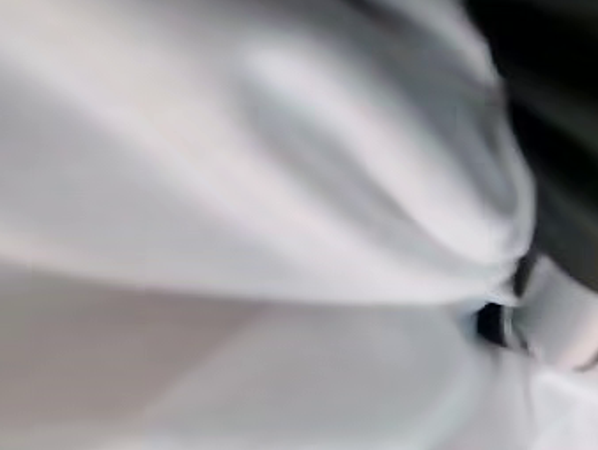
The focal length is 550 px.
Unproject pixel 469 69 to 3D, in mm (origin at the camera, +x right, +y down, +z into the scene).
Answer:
(21, -19, 71)

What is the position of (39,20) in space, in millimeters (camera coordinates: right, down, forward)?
(-24, -19, 62)

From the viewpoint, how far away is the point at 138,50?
0.064 metres

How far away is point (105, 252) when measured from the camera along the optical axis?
0.236 ft

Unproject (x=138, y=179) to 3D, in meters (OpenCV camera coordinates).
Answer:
(-0.018, -0.005, 0.070)

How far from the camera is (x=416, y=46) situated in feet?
0.229

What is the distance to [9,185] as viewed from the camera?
0.068 m

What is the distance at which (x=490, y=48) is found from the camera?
66 mm

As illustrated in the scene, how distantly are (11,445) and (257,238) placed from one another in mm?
41

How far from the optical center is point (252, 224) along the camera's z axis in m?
0.073

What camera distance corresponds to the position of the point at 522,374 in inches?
4.16

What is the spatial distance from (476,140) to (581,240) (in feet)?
0.062

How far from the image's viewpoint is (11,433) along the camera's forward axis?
0.237ft

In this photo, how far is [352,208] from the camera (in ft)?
0.236

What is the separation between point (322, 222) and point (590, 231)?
0.034m

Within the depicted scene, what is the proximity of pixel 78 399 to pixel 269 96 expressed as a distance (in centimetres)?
4.6
